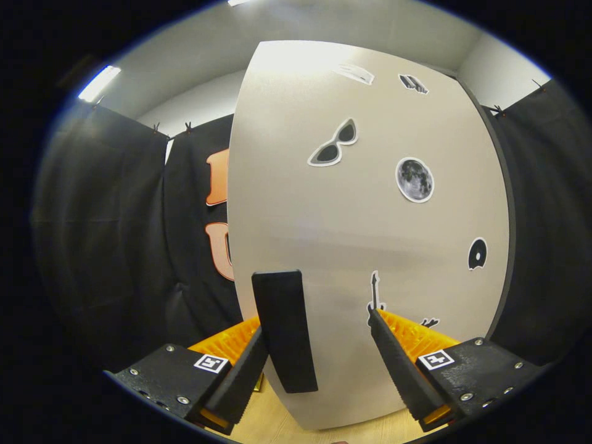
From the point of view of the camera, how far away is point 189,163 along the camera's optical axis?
3.127 feet

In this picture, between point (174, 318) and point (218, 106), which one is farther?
point (218, 106)

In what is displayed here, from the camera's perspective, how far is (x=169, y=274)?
84.2cm

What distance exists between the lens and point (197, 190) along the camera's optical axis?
91.1 centimetres

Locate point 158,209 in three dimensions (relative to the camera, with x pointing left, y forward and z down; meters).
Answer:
(0.738, 0.889, -0.081)

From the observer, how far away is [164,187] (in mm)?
932

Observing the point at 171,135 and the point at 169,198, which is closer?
the point at 169,198

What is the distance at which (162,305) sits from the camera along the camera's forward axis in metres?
0.743

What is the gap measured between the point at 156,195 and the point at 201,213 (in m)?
0.334

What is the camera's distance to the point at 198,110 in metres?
1.059

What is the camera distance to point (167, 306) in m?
0.761

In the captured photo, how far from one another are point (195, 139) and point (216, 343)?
121.8cm

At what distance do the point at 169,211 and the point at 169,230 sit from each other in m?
0.116

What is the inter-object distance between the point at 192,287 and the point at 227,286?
215mm

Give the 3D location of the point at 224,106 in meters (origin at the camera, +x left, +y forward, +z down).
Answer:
(0.478, 1.005, -0.821)

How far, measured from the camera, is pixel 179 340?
70.9 cm

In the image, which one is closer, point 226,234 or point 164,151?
point 226,234

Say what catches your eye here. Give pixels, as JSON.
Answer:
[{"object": "shoe cabinet door", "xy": [368, 234]}, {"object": "dark handle", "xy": [285, 330]}]
